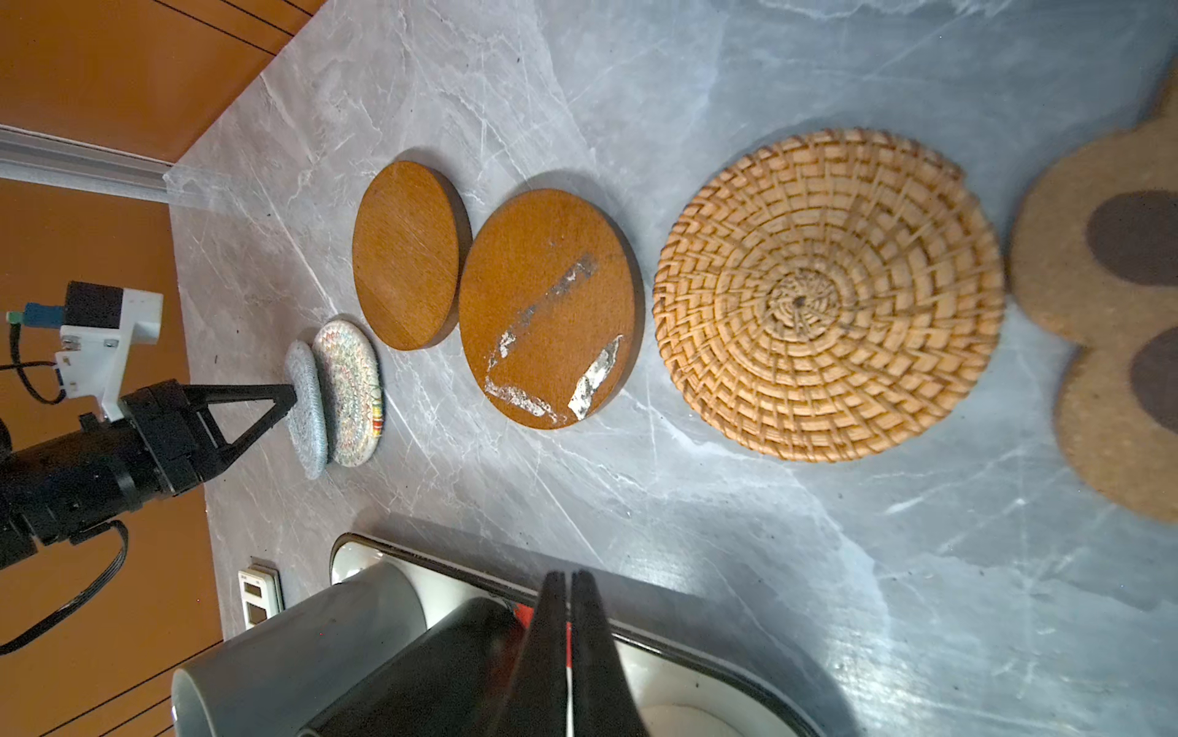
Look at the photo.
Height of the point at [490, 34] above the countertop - 0.0 centimeters
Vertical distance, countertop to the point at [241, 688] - 10.4 centimeters
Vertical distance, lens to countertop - 17.2 centimeters
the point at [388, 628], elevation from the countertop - 2.9 centimeters
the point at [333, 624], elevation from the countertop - 5.6 centimeters
